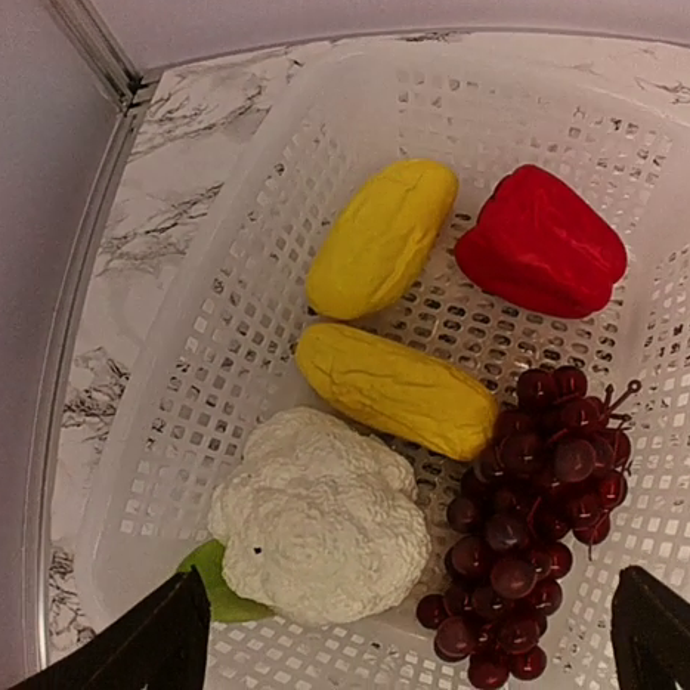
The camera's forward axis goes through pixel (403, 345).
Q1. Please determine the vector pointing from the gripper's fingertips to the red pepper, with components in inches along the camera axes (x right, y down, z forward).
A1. (2.7, -4.0, 6.1)

